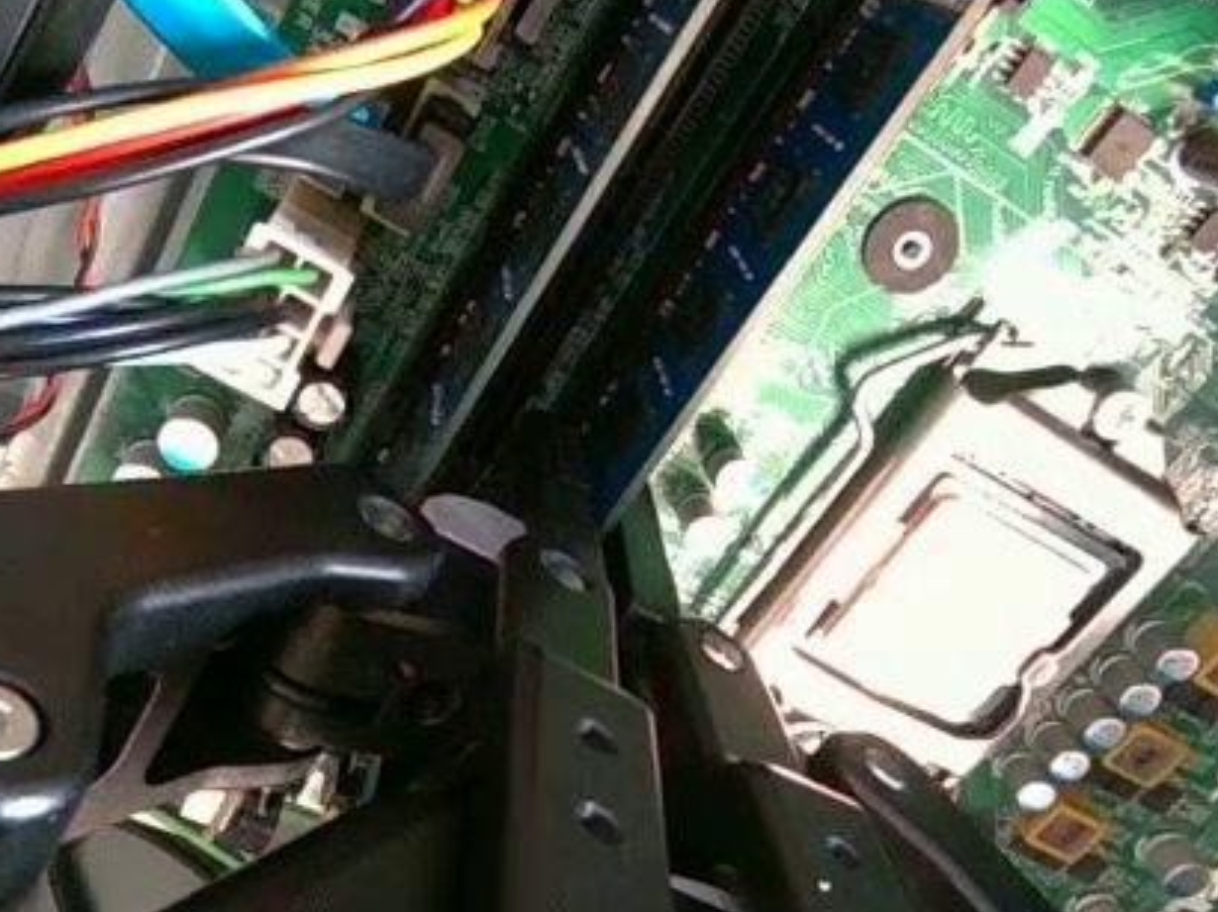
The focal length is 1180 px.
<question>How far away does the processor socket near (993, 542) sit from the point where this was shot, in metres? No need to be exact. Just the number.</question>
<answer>0.16</answer>
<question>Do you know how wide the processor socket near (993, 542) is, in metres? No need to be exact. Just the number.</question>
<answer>0.05</answer>
